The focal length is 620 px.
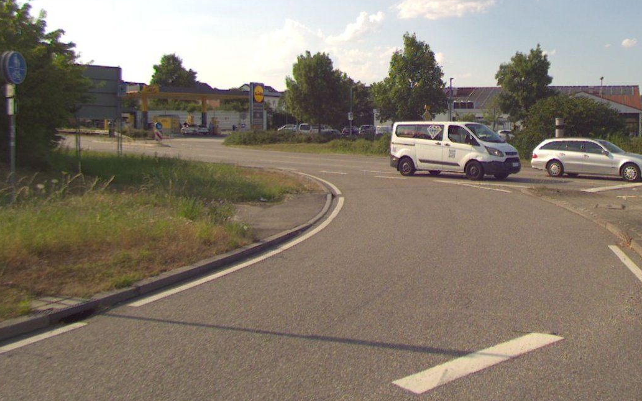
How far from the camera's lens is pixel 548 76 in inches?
1803

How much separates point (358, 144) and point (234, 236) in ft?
130

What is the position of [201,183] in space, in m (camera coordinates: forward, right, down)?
(17.74, -3.25, -0.48)

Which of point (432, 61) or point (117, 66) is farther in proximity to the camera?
point (432, 61)

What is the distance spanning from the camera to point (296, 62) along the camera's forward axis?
5653cm

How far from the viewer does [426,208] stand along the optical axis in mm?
12631

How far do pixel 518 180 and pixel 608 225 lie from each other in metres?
9.63

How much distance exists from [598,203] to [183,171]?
41.5 ft

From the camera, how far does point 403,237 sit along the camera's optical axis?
9299 mm

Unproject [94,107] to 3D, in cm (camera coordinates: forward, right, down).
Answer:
(3138, -1083, -439)

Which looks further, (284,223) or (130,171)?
(130,171)

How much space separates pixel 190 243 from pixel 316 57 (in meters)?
48.7

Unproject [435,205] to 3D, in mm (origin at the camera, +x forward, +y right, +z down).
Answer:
(13139, 2484, 122)

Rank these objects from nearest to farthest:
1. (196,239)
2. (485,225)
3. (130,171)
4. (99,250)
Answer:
(99,250)
(196,239)
(485,225)
(130,171)

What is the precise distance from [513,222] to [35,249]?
7.10 m

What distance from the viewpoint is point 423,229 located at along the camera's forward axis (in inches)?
391

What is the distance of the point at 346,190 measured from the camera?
55.9 feet

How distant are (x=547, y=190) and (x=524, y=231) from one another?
6.27 meters

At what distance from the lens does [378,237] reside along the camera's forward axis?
930 cm

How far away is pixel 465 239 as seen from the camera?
29.3 feet

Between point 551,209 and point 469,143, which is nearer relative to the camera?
point 551,209

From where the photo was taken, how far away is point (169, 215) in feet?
29.2

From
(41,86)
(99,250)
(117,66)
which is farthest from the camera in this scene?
(117,66)
